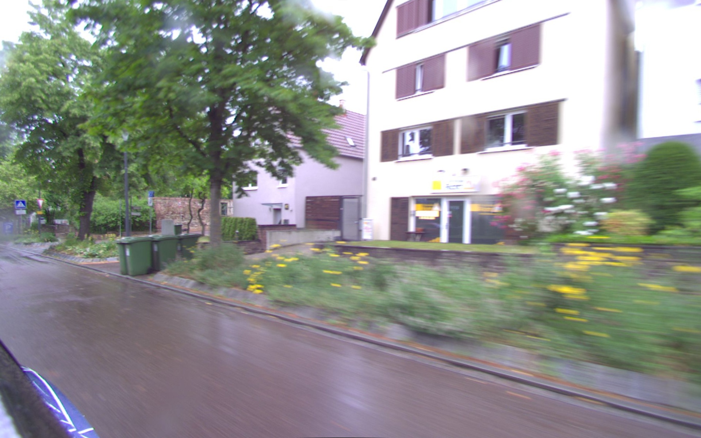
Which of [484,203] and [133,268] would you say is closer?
[133,268]

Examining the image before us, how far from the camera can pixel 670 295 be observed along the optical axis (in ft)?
12.2

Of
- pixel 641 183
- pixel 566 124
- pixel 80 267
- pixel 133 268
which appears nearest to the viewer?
pixel 641 183

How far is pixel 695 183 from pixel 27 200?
139ft

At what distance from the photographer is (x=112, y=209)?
100 ft

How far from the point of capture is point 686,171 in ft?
23.6

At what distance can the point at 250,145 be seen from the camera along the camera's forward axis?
8828 millimetres

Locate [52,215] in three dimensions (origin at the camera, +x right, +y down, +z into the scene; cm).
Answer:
(-3858, -25, 4802)

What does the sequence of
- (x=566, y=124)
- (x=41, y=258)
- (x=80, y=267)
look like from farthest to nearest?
(x=41, y=258), (x=80, y=267), (x=566, y=124)

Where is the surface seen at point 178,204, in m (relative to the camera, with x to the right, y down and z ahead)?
(-15.10, -1.15, 33.06)

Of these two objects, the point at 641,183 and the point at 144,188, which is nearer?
the point at 641,183

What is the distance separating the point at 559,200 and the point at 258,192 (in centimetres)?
1824

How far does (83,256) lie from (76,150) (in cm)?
574

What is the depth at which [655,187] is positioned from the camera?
747cm

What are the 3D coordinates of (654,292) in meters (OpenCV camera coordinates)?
(3.35, 0.79, 3.95)

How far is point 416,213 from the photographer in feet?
51.0

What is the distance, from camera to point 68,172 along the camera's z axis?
812 inches

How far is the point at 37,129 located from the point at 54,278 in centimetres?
1126

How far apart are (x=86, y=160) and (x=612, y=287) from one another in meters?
26.8

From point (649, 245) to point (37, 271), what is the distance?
53.9 ft

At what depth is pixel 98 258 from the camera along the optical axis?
46.9 ft

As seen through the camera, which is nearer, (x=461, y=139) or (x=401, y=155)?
(x=461, y=139)

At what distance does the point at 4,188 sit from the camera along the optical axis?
29.8 m
